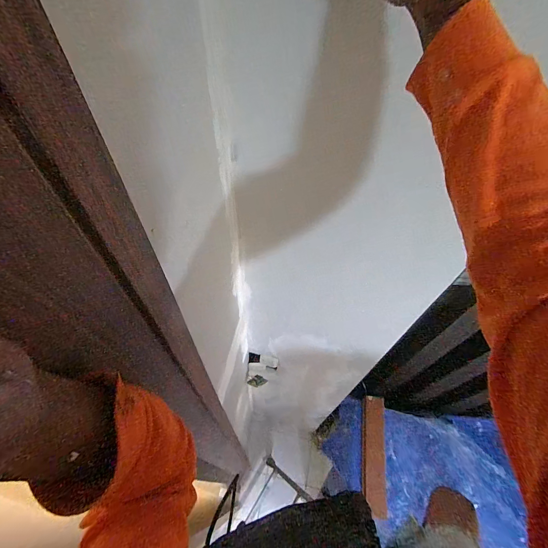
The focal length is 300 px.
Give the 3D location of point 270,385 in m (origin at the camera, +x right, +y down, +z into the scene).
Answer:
(-0.026, 0.787, 2.093)

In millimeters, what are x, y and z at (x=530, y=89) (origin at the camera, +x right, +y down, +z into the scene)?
(184, -132, 211)

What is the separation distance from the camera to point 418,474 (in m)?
1.431

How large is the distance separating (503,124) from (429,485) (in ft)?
5.610

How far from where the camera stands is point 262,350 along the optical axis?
1212 millimetres

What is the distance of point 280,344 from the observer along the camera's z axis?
1176 millimetres

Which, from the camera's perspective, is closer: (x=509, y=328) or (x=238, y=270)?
(x=509, y=328)

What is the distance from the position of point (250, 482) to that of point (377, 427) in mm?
1088

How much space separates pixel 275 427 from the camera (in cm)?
217.0

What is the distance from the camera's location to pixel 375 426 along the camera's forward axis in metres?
1.567

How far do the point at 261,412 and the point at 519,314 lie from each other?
221.9cm

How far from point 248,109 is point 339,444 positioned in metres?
1.728

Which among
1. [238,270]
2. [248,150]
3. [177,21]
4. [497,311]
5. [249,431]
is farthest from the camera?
[249,431]

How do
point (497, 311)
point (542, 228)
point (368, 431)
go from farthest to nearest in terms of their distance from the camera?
point (368, 431), point (497, 311), point (542, 228)

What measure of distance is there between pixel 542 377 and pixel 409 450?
1.593 m

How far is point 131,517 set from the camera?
0.852ft

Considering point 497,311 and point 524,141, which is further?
point 497,311

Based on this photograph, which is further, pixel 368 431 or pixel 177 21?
pixel 368 431

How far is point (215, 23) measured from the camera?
35.7 centimetres

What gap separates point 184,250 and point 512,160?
1.193 ft

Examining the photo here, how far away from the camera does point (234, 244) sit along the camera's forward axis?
0.680 m

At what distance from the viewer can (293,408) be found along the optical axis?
7.103 ft

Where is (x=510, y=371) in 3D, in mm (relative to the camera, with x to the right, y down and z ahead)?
(181, 75, 227)
